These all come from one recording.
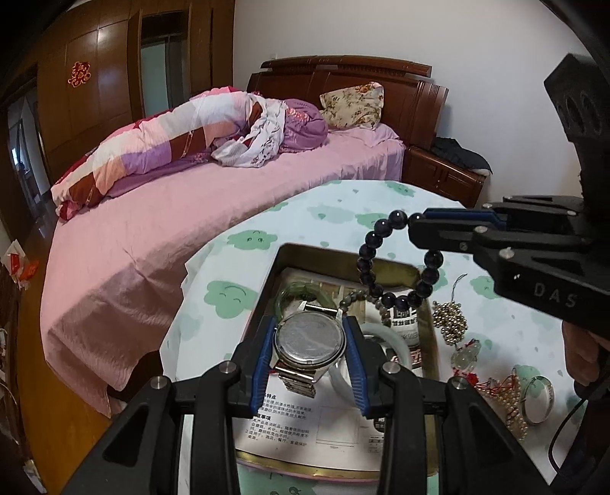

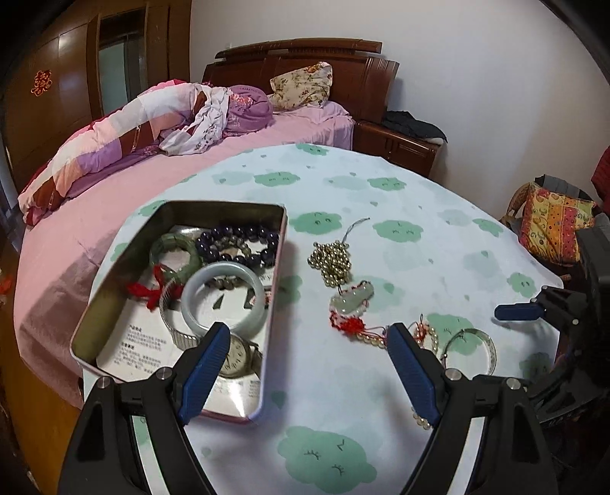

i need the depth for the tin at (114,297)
About 157 mm from the camera.
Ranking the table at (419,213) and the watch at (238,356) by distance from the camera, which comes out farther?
The table, it's more distant.
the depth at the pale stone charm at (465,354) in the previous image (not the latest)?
Estimated at 191 mm.
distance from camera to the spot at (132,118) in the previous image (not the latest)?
That's 1769 mm.
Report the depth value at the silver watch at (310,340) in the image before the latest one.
Approximately 105 mm.
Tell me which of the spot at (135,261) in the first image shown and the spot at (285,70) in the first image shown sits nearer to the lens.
That would be the spot at (135,261) in the first image shown.
